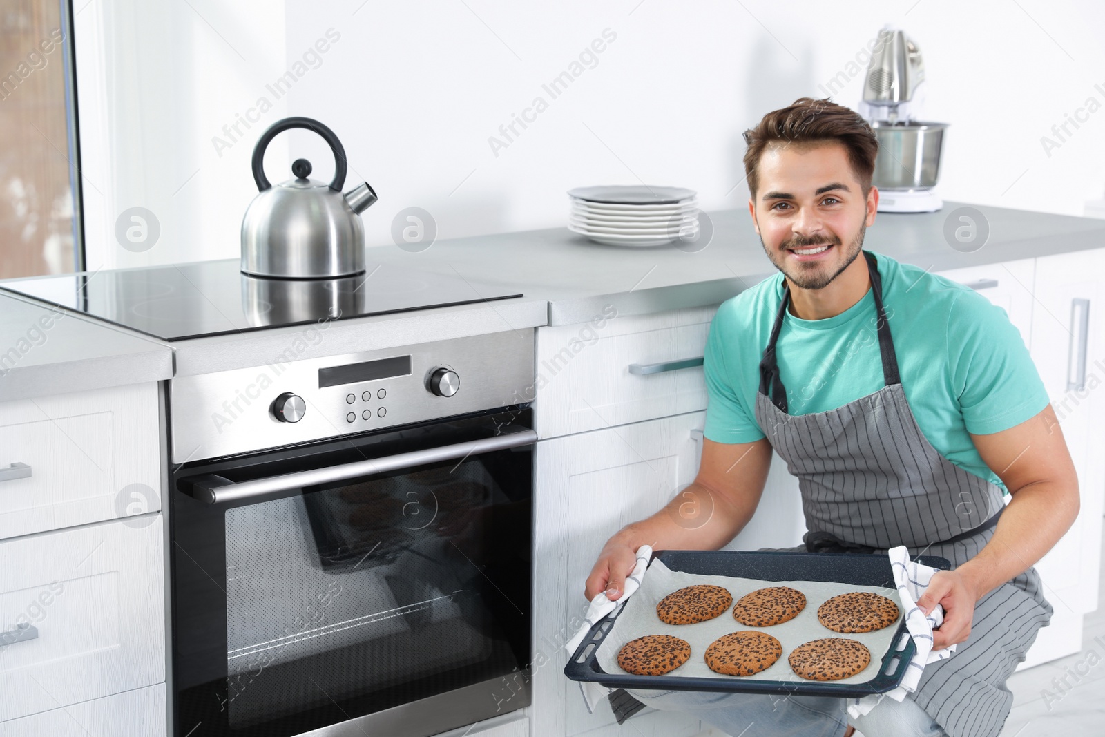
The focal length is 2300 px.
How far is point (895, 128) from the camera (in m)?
4.44
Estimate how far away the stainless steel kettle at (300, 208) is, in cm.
347.3
